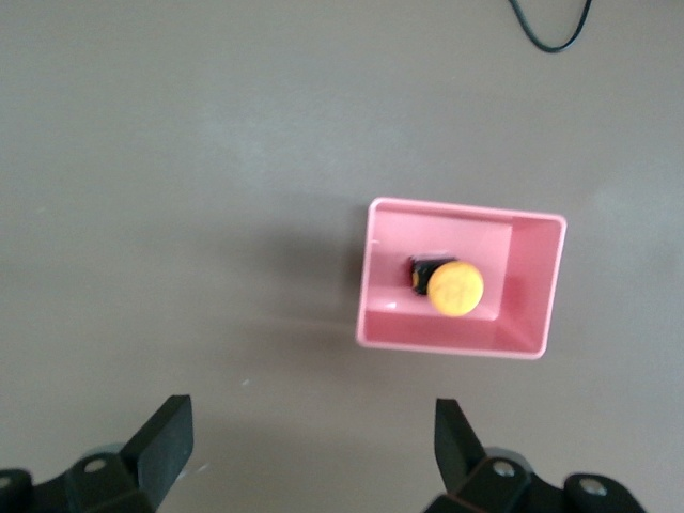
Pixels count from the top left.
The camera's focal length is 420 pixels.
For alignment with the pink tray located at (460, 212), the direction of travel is right.
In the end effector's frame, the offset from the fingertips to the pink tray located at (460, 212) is 10.2 cm right, 7.7 cm up and 16.8 cm forward.
